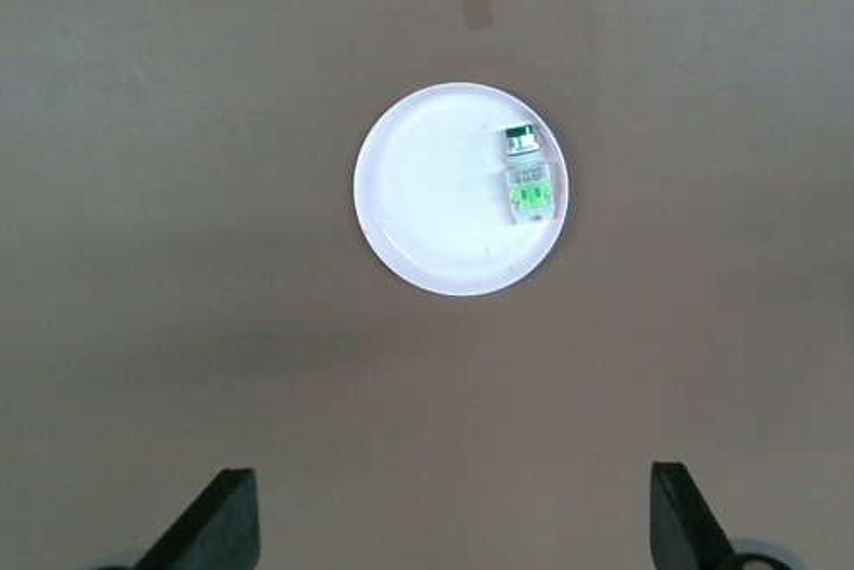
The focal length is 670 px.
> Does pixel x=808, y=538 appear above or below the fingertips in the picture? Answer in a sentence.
Pixel x=808, y=538 appears below the fingertips in the picture.
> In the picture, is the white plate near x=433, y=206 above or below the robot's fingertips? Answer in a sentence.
In the picture, the white plate near x=433, y=206 is above the robot's fingertips.
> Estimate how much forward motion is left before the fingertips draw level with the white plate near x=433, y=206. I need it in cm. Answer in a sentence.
The approach-axis offset between the TCP and the white plate near x=433, y=206 is 43.2cm.
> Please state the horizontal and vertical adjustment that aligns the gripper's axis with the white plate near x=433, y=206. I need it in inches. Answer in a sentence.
To center the white plate near x=433, y=206 on the tool axis, the gripper moves 2.0in to the left and 1.7in up.
